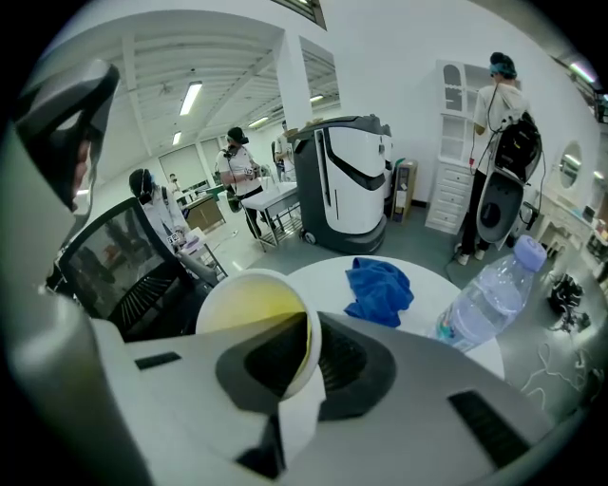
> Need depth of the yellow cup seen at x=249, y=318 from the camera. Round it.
roughly 0.12 m
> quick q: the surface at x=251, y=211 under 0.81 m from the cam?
no
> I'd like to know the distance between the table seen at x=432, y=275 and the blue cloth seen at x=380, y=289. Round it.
roughly 0.15 m
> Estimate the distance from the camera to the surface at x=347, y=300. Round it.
roughly 0.26 m
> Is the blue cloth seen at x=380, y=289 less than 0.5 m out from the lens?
yes
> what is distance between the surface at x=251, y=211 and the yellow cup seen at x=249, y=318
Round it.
roughly 1.79 m
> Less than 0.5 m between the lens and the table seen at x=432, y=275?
yes
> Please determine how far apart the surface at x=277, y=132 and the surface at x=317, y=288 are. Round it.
roughly 5.83 m
